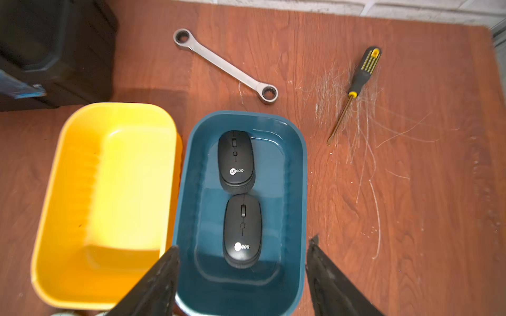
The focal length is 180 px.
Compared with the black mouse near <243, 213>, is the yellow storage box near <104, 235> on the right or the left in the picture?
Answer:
Left.
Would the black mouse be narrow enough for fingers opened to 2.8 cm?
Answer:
No.
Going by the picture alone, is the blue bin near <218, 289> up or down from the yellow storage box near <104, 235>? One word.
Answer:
Down.
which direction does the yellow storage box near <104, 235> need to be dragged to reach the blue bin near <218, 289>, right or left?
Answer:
Right.
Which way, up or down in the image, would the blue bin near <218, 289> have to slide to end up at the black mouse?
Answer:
Up.
